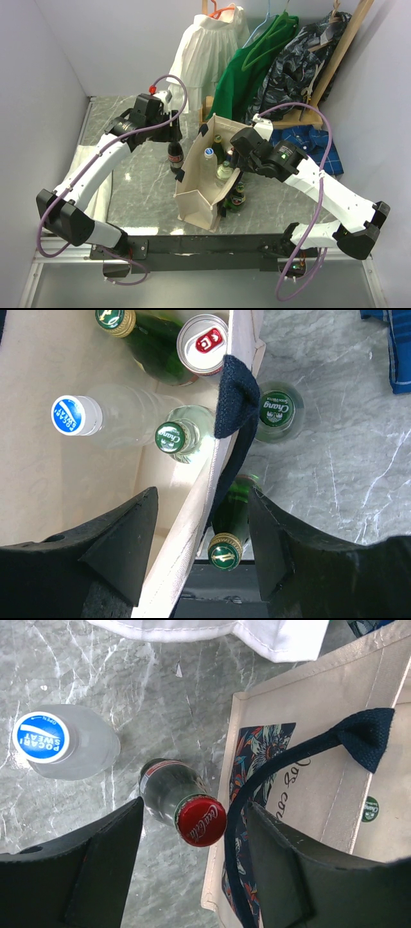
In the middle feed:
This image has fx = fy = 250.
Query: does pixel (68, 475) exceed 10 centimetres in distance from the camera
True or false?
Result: true
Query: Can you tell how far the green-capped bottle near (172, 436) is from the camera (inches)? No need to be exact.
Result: approx. 8 inches
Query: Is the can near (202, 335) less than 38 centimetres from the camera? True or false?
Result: true
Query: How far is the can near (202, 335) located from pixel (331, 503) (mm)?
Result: approx. 281 millimetres
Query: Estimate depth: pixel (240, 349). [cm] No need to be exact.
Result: approx. 12 centimetres
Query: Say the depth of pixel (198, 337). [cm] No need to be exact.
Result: approx. 23 centimetres
